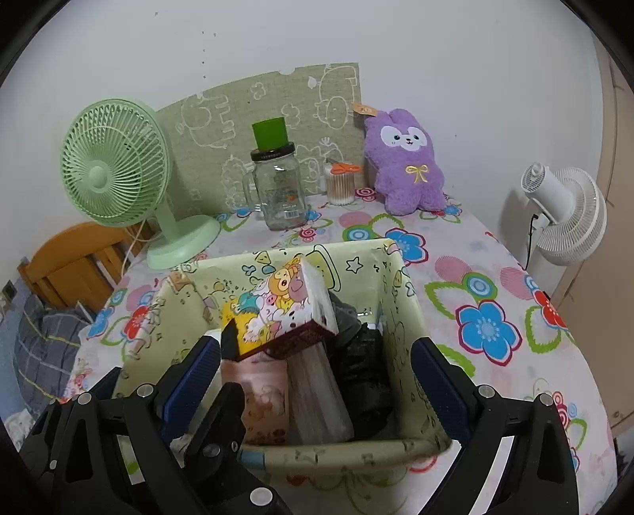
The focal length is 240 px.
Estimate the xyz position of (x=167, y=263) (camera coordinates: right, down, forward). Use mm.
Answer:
(-268, -14, 384)

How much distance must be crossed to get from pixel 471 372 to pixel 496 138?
1.952 ft

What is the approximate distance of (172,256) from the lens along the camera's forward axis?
386mm

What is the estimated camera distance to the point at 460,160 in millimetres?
474

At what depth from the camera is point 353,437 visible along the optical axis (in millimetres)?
118

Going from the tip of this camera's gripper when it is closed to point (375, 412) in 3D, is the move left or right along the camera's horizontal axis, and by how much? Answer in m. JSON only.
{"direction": "right", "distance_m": 0.035}

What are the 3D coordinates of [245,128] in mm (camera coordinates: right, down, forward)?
(-141, -288, 416)

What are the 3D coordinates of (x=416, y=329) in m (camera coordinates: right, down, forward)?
(0.055, 0.031, 0.122)

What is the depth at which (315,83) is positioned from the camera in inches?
14.50

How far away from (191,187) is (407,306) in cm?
52.4

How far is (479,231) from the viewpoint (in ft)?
1.08

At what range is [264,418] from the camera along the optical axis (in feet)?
0.42

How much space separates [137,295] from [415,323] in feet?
1.38

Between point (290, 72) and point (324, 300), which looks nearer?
point (324, 300)

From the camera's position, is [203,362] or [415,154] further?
[415,154]

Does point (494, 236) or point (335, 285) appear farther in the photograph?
point (494, 236)

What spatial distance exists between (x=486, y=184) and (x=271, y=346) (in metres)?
0.68

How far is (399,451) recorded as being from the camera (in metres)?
0.07

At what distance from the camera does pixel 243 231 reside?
1.426 ft

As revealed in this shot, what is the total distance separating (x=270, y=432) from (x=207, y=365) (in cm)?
6.9

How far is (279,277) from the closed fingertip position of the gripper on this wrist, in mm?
42

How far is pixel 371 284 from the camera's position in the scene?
203 millimetres

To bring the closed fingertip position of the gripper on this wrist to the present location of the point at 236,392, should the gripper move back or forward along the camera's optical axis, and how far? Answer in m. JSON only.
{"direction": "back", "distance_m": 0.026}

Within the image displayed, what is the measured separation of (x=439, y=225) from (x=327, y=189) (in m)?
0.22

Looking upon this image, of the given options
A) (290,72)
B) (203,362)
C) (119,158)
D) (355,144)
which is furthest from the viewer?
(355,144)

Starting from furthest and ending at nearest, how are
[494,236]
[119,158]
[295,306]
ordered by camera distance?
[494,236] > [119,158] > [295,306]

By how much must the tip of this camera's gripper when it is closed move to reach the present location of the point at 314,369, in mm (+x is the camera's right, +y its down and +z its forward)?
(-1, 20, 4)
